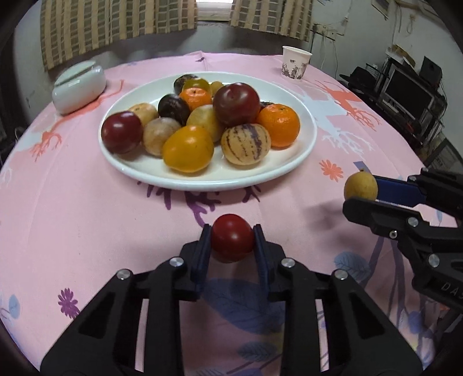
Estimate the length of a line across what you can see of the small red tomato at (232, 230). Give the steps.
Actual size: about 3.3 cm
Edge pixels: (232, 213), (232, 262)
Size in the image = 262 - 213 = 49 px
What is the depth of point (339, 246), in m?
0.129
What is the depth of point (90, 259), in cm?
9.9
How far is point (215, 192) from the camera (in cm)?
15.1
